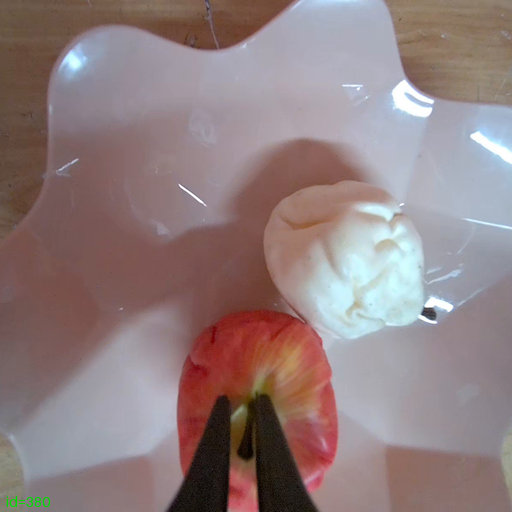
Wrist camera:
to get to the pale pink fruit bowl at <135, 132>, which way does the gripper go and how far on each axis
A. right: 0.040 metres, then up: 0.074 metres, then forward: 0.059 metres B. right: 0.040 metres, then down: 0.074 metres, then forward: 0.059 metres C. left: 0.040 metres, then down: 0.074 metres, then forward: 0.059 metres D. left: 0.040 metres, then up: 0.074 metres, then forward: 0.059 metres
D
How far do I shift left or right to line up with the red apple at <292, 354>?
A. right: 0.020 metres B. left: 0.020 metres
A
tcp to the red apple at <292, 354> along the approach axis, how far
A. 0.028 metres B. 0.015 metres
B
